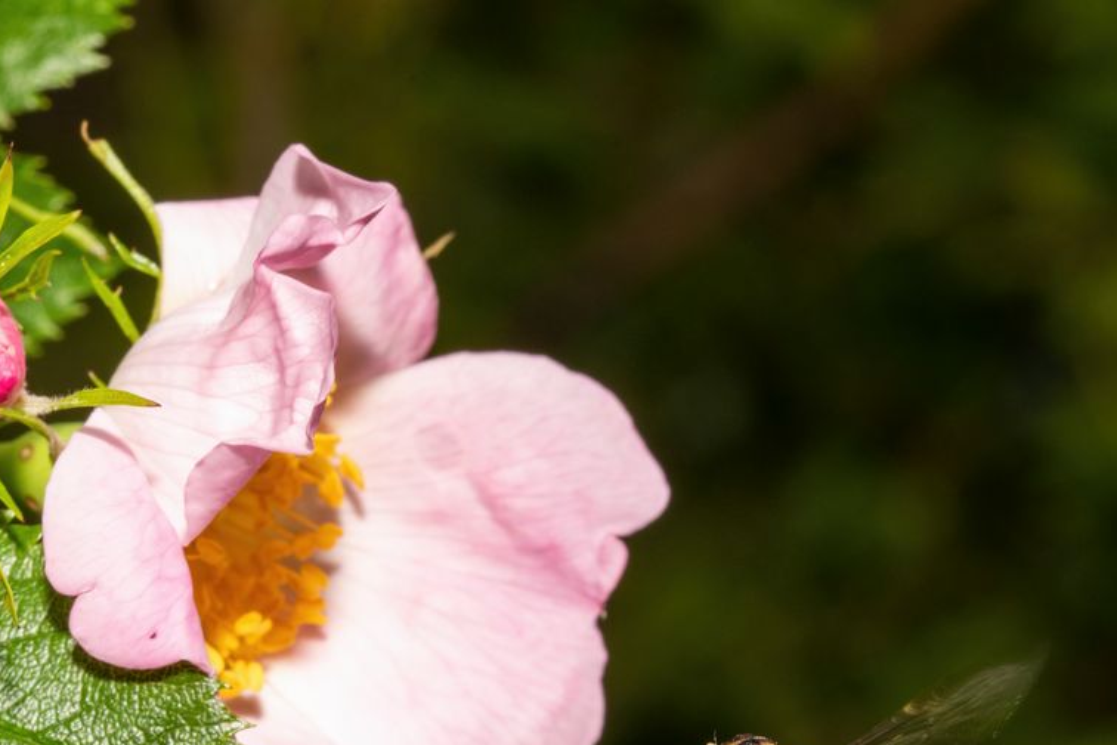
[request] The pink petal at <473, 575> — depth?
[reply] roughly 11.4 cm
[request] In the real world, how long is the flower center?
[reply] roughly 1.2 cm
